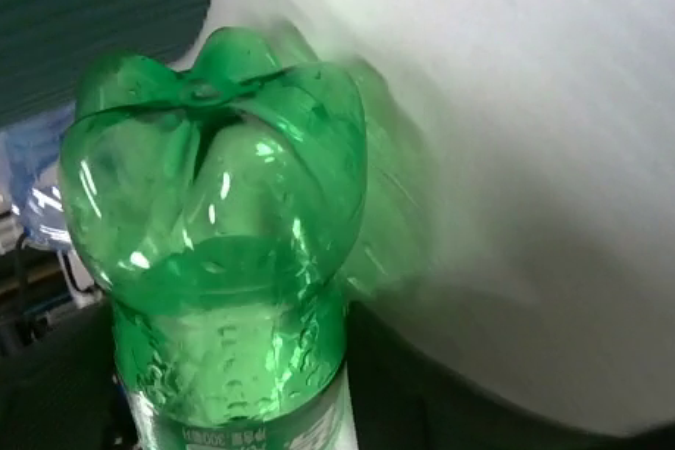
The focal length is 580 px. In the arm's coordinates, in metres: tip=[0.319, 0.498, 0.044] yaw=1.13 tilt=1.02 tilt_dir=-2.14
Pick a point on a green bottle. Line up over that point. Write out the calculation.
Green bottle: at (215, 177)
Where the gripper would land: (306, 272)
Offset right in the picture ≈ 0.012 m (measured parallel to the ground, though from here the point appears left of the landing spot)
Offset up in the picture ≈ 0.054 m
Picture right, in the arm's axes = (cos(yaw), sin(yaw)) = (cos(1.13), sin(1.13)) = (0.427, 0.904)
Picture up, in the arm's axes = (-sin(yaw), cos(yaw)) = (-0.904, 0.427)
Move = offset right × picture right + offset up × picture up = 0.012 × (0.427, 0.904) + 0.054 × (-0.904, 0.427) = (-0.044, 0.034) m
Goal = tip + move = (0.319, 0.498) + (-0.044, 0.034) = (0.275, 0.532) m
Distance to move = √((-0.044)² + 0.034²) = 0.056 m
Lined up before the move (within 0.02 m)? 0.056 ≥ 0.02, so no
